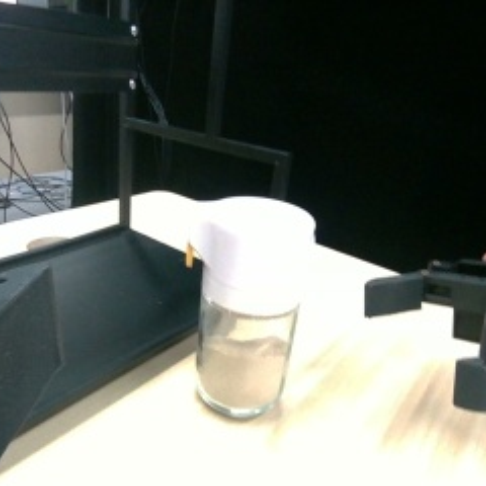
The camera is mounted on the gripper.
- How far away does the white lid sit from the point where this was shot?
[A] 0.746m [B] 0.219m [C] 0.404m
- [B] 0.219m
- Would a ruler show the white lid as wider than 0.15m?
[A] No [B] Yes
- [A] No
